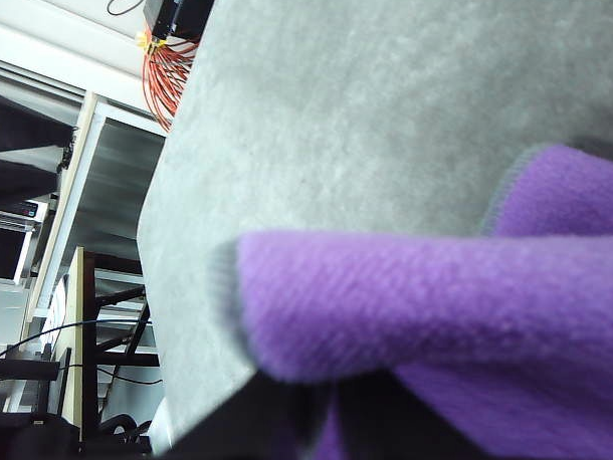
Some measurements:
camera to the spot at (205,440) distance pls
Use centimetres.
Maybe 7.1 cm.

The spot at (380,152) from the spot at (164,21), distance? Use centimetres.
Roughly 123.1 cm.

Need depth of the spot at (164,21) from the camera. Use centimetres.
Around 127.0 cm.

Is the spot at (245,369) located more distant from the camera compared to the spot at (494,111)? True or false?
True

